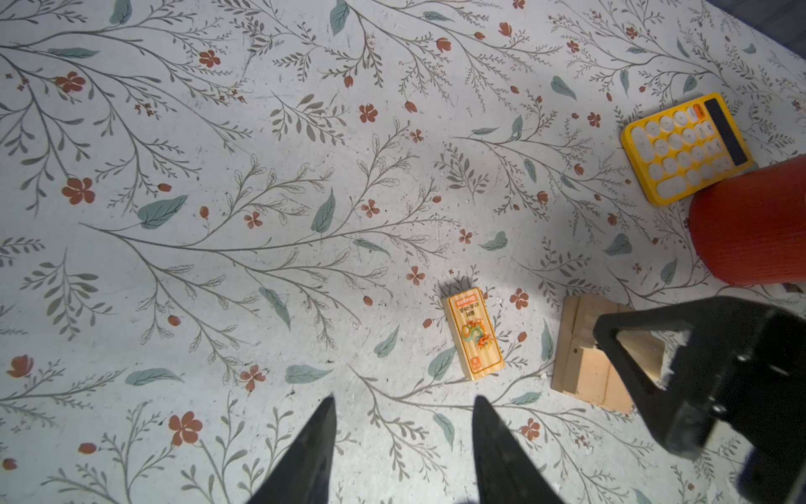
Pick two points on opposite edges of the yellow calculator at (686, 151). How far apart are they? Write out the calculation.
Real size: about 8.6 cm
Edges: (668, 109), (703, 188)
Size in pixels = sqrt((703 - 668)^2 + (188 - 109)^2) = 86 px
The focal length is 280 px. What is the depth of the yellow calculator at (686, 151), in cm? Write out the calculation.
Distance = focal length * real size / size in pixels = 280 * 8.6 / 86 = 28.0 cm
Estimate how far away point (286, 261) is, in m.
0.210
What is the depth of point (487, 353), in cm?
21.6
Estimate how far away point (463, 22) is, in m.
0.281
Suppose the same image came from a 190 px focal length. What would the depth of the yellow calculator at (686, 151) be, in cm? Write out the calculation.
Distance = focal length * real size / size in pixels = 190 * 8.6 / 86 = 19.0 cm
